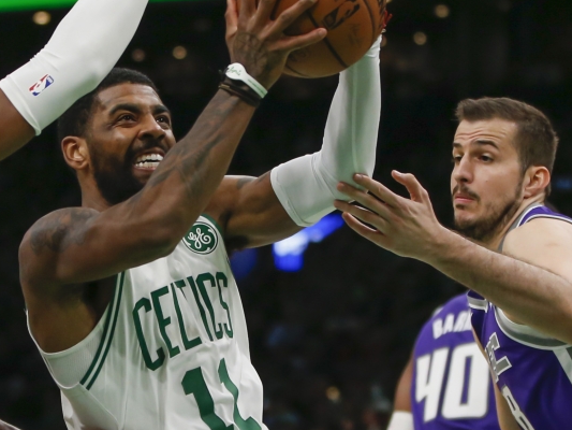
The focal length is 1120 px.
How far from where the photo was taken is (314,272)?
19.1m

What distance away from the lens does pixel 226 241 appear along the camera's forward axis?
3.73 m

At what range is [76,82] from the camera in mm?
2922

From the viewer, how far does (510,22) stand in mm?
20848

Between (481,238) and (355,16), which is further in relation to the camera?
(481,238)

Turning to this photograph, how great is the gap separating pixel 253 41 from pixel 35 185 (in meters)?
17.8

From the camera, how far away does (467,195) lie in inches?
153

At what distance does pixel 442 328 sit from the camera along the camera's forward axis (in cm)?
554

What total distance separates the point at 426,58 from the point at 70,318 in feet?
61.7

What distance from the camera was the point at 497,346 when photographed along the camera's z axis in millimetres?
3613

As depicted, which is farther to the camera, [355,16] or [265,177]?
[265,177]

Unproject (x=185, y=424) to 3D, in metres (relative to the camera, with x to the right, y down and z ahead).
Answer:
(-0.29, 0.61, 3.24)

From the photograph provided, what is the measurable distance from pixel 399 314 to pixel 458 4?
6902 mm

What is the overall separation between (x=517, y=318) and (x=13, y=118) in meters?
1.52

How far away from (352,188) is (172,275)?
2.01ft

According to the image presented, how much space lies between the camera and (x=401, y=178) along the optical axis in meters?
3.21

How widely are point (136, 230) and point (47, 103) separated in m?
0.40

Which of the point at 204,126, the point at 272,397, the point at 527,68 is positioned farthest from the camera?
the point at 527,68

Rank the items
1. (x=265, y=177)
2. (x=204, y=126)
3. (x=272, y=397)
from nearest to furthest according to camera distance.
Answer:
(x=204, y=126) → (x=265, y=177) → (x=272, y=397)

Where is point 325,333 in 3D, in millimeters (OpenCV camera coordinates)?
(608, 1828, 17349)

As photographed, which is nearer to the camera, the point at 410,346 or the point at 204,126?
the point at 204,126

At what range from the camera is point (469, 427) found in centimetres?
518

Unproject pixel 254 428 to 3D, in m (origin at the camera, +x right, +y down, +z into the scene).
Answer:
(-0.09, 0.64, 3.35)
